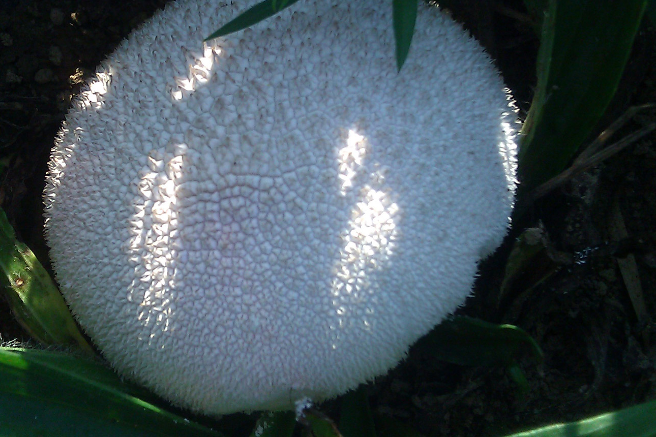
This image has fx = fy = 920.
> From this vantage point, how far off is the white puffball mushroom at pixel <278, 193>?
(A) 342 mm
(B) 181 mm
(B) 181 mm
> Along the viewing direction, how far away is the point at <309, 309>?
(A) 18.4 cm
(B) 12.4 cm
(A) 18.4 cm
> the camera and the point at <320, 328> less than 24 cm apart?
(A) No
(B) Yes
(B) Yes
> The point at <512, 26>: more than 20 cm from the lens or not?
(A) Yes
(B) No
(A) Yes
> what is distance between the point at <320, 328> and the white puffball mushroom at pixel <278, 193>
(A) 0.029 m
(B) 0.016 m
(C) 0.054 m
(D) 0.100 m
(A) 0.029 m
